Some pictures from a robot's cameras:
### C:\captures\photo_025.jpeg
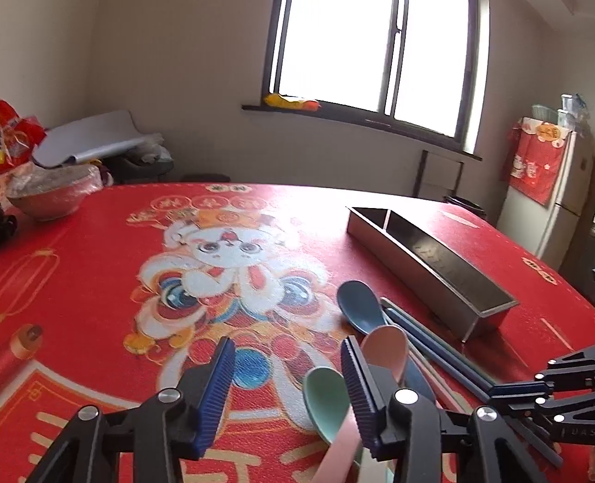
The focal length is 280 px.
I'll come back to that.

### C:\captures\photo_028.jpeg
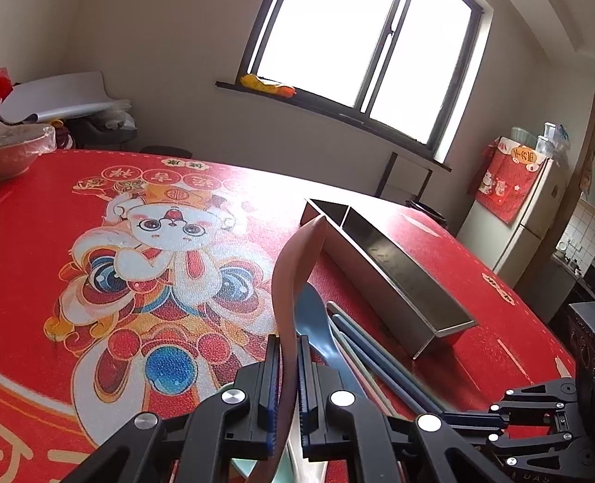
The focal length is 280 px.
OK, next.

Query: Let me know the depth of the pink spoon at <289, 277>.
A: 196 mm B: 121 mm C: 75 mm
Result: B
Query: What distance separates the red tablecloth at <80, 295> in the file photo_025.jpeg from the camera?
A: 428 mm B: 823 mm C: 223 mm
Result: C
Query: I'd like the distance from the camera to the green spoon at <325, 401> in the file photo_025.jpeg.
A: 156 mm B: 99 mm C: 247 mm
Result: A
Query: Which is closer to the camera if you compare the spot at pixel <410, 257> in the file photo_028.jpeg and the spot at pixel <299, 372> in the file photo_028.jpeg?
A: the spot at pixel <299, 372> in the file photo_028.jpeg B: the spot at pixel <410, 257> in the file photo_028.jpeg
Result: A
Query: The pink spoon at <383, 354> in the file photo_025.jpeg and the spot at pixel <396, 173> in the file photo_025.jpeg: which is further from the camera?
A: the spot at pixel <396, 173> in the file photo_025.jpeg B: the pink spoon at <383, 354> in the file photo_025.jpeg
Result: A
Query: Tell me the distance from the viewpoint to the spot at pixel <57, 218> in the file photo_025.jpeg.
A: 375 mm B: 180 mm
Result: A
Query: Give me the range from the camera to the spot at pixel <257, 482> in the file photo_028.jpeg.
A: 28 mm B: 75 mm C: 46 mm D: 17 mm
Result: B
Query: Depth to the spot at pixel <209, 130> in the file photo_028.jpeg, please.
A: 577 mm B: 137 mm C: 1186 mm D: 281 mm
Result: C
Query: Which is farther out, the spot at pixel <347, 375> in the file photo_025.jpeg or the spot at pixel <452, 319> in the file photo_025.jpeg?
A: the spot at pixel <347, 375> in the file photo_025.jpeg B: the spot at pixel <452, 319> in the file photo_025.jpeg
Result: B
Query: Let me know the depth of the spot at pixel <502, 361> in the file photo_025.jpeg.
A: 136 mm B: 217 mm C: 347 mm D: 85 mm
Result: B
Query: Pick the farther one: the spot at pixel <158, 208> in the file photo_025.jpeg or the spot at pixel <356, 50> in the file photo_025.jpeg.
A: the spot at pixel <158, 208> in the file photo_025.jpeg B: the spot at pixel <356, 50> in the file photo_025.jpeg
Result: B
